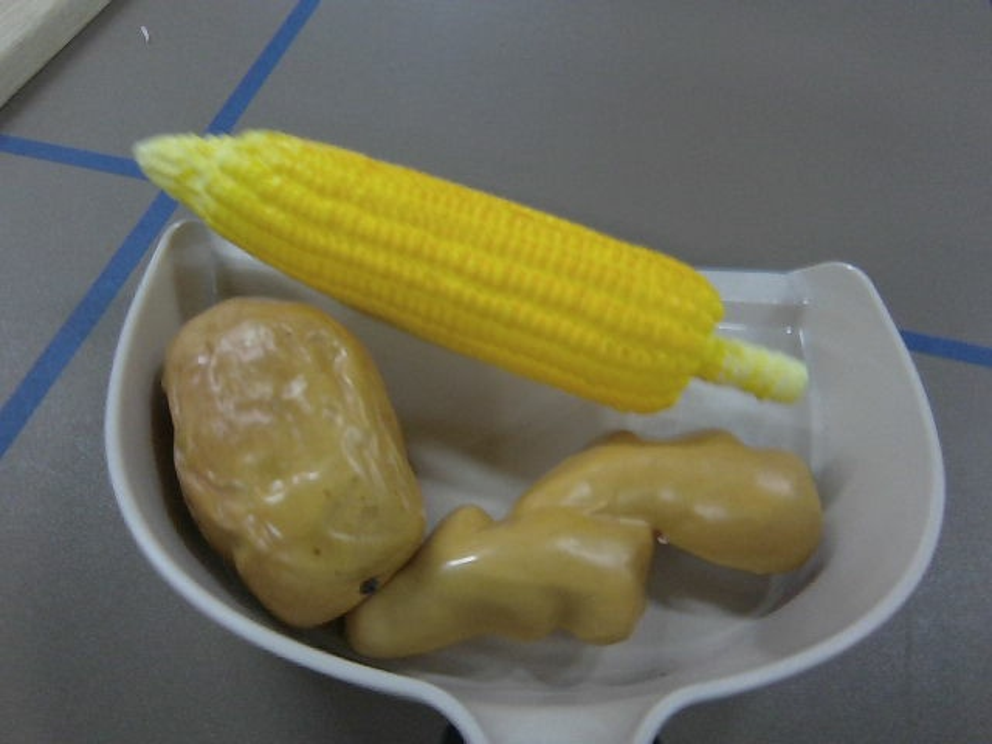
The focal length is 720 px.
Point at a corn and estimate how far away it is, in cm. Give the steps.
Position in the image: (597, 316)
Edges: (136, 158), (803, 387)
Span in the image = √((803 - 136)² + (387 - 158)²) = 705 px
True span ≈ 21.5 cm
Distance = focal length × true span / span in the image = 720 × 21.5 / 705 = 22.0 cm
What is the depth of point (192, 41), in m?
0.36
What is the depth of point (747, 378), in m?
0.22
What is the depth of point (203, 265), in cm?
24.0
